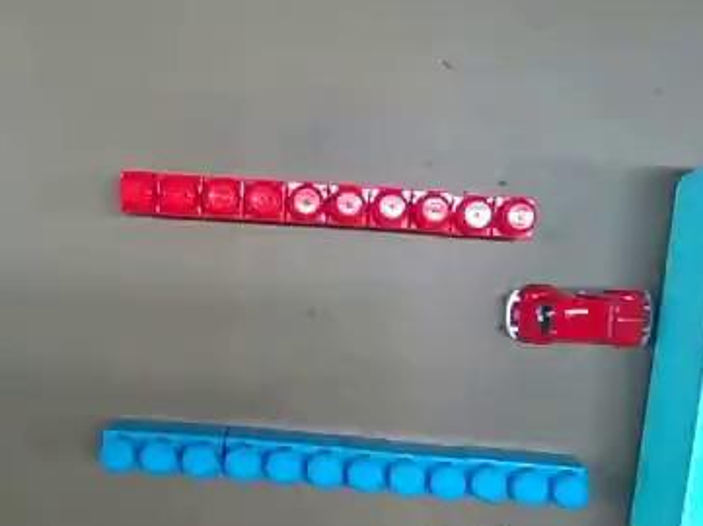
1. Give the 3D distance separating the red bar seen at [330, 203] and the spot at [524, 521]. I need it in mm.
311 millimetres
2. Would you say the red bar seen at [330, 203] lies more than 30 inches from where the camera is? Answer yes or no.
no
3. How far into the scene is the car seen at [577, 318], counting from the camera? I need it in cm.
59.7 centimetres
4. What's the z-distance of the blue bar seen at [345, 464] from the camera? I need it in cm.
54.9 centimetres
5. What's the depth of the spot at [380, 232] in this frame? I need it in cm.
60.6 centimetres
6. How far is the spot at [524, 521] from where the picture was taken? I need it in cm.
62.0 centimetres
